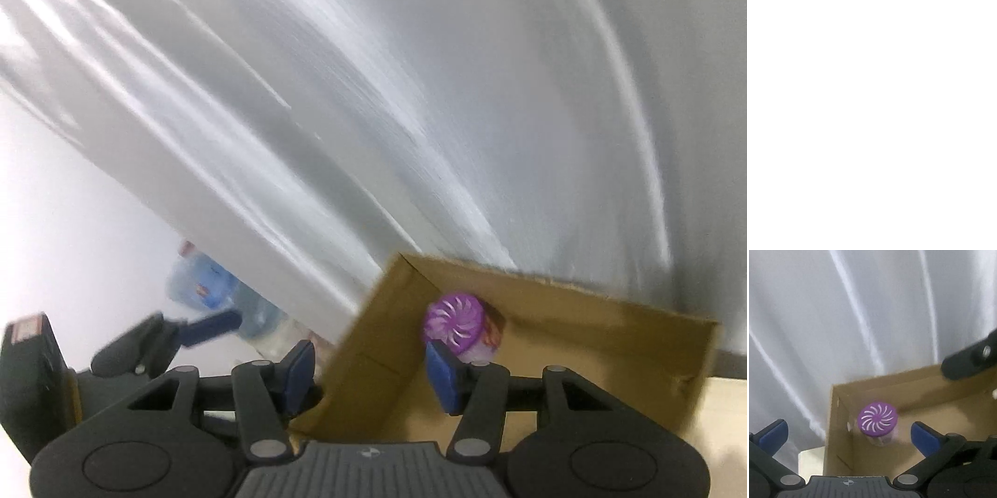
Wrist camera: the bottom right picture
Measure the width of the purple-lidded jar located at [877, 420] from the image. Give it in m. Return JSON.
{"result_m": 0.062}

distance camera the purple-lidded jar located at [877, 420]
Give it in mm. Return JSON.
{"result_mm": 310}

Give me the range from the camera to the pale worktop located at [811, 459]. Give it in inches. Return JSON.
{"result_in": 14.0}

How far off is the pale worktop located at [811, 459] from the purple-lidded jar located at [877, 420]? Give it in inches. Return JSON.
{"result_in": 6.1}

